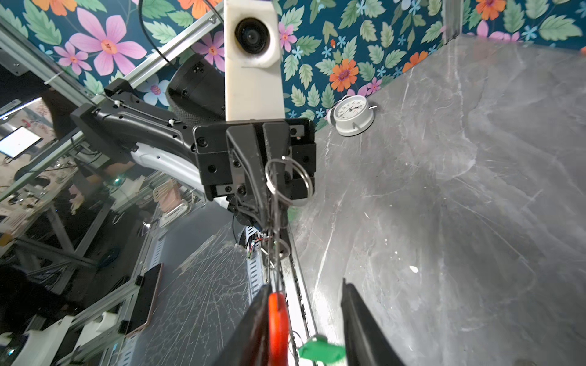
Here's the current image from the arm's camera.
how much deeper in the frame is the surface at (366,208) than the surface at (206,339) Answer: 37.7 cm
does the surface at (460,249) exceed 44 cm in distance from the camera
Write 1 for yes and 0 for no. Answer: 0
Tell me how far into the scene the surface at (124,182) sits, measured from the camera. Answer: 109.2 cm
